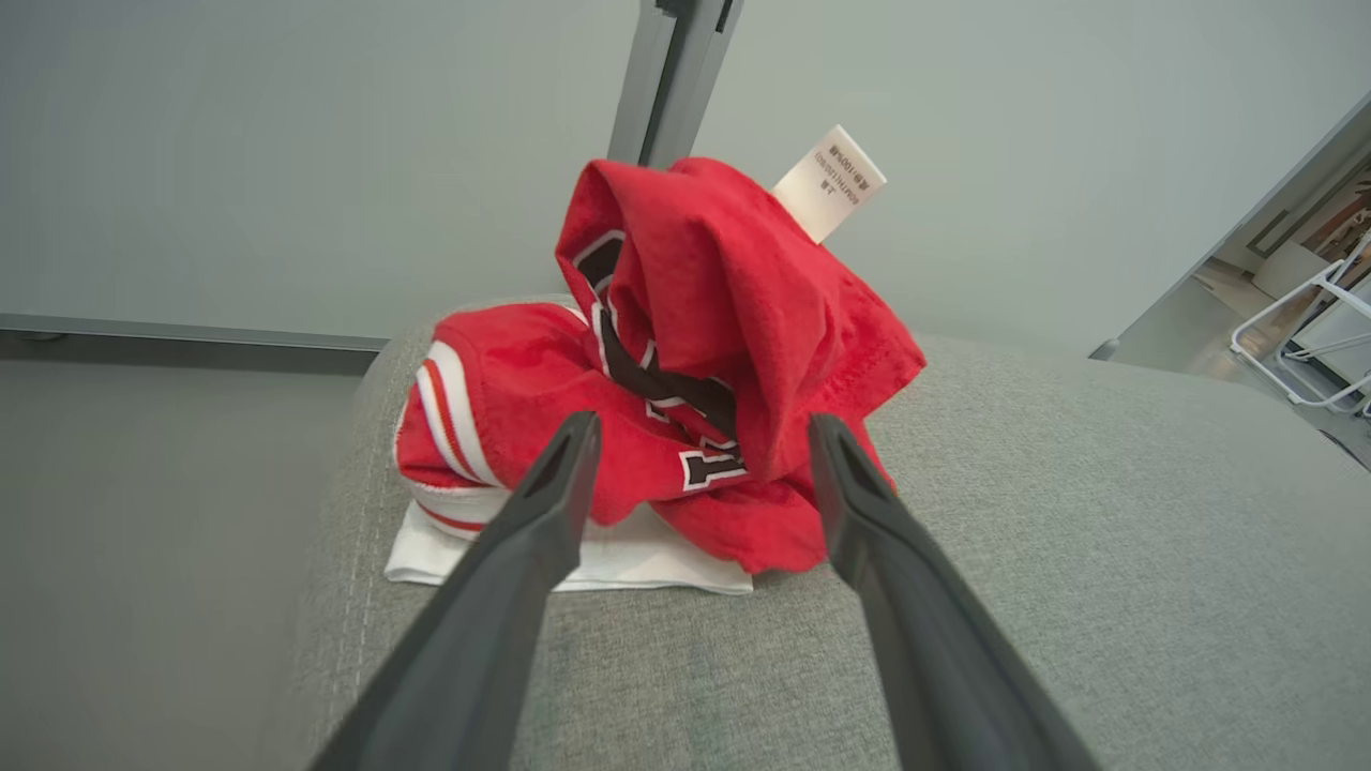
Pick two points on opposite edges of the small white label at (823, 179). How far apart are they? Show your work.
True size ≈ 2.5 cm
Endpoints: (803, 157), (853, 211)
Size in the image = √((853 - 803)² + (211 - 157)²) = 74 px
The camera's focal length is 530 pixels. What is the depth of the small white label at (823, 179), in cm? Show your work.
Distance = focal length × true size / size in the image = 530 × 2.5 / 74 = 17.9 cm
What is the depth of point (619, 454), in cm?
15.1
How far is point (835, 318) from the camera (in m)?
0.145
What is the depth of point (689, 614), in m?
0.182
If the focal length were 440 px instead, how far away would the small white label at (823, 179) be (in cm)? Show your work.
Distance = focal length × true size / size in the image = 440 × 2.5 / 74 = 14.9 cm
